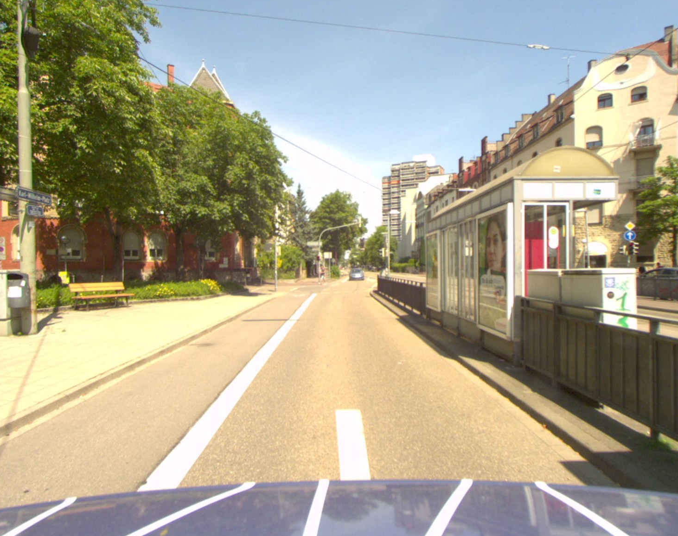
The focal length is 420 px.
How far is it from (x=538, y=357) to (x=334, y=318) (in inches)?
343

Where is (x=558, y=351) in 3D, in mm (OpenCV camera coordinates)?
(2326, 891, 4583)

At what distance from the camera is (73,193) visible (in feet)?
63.0

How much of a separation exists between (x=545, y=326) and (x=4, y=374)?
748 cm

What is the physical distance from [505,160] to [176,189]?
153 feet

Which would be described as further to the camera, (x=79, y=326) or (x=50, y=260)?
(x=50, y=260)

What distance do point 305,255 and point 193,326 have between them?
145 ft

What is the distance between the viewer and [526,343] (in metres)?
5.39

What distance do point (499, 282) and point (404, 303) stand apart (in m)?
8.74

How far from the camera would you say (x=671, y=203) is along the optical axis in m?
32.7

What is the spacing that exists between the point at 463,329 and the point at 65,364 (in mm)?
6966

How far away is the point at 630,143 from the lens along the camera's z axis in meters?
37.6

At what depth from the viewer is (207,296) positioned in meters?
19.2

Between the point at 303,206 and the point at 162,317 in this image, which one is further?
the point at 303,206

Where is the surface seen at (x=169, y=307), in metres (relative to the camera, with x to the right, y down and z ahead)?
(-6.32, 1.47, 15.49)

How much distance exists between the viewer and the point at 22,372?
6254 mm

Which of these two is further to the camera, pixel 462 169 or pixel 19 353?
pixel 462 169

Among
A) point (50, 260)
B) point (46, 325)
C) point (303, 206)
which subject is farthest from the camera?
point (303, 206)

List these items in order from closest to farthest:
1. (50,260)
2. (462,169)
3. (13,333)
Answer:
(13,333) → (50,260) → (462,169)

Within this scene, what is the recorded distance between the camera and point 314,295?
25.7 meters

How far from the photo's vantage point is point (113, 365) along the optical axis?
6846 mm

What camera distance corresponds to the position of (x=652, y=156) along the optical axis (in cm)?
3687

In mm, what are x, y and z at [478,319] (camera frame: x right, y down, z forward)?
(2257, 832, 6950)
